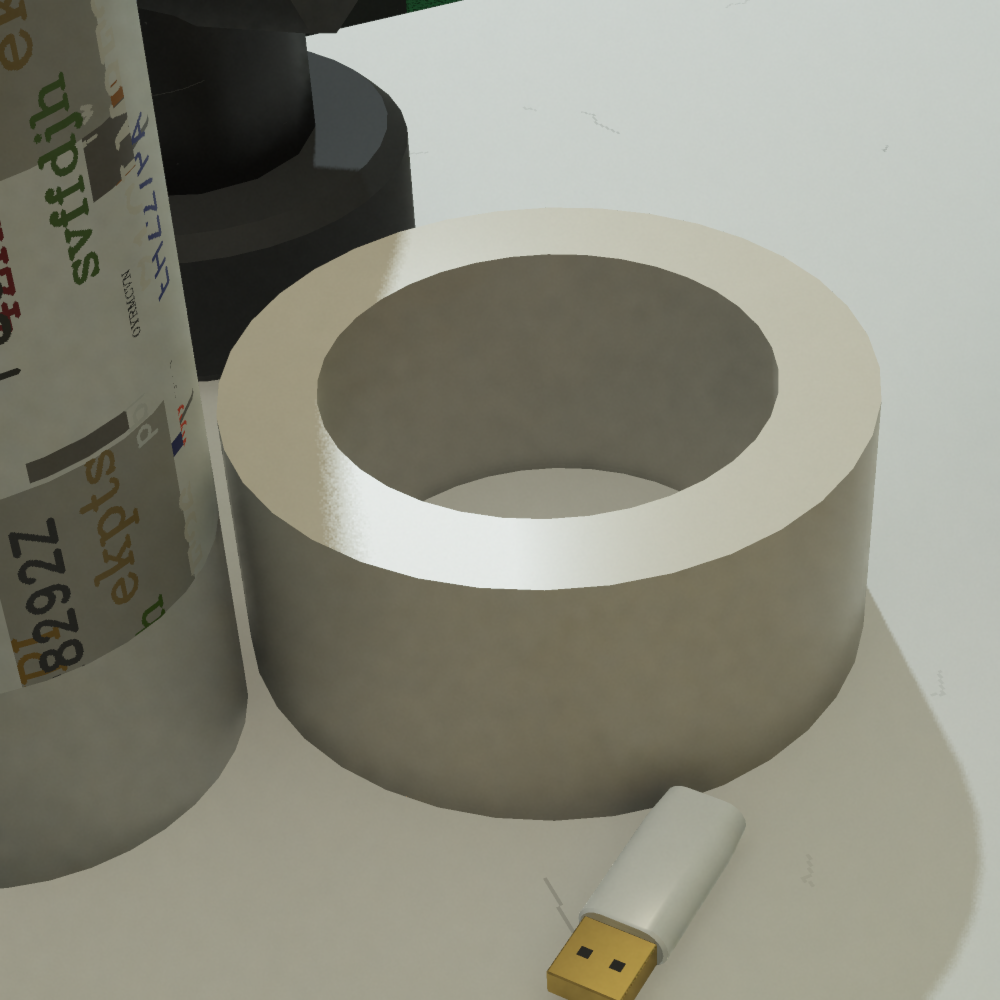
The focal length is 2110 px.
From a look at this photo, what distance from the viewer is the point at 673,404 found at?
1.275ft

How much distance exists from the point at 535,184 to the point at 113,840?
8.59 inches

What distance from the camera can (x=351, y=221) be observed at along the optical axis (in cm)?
42.8

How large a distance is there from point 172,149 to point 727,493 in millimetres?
157

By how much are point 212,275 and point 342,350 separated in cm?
6.4

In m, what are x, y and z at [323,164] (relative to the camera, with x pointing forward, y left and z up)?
(0.435, 0.036, 0.069)

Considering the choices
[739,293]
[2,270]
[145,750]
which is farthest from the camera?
[739,293]

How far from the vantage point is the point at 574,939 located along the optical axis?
12.12 inches

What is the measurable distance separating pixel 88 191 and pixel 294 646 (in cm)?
9.3

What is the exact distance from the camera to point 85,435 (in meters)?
0.289

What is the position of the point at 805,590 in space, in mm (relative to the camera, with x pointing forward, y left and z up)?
(327, -47, -14)

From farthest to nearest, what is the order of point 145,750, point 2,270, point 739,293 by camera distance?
point 739,293
point 145,750
point 2,270

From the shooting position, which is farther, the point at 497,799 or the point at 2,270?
the point at 497,799

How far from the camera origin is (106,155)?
27.5cm

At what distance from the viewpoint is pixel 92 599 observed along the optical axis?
30.4 centimetres

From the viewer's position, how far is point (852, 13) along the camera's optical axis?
1.831ft

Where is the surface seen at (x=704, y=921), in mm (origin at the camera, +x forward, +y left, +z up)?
(317, -31, -63)

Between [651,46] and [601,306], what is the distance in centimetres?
18.6

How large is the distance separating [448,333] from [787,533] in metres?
0.092

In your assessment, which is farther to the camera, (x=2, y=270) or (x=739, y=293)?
(x=739, y=293)

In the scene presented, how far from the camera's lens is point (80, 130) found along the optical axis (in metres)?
0.269

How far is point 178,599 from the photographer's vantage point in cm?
32.0

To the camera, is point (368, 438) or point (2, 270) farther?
point (368, 438)
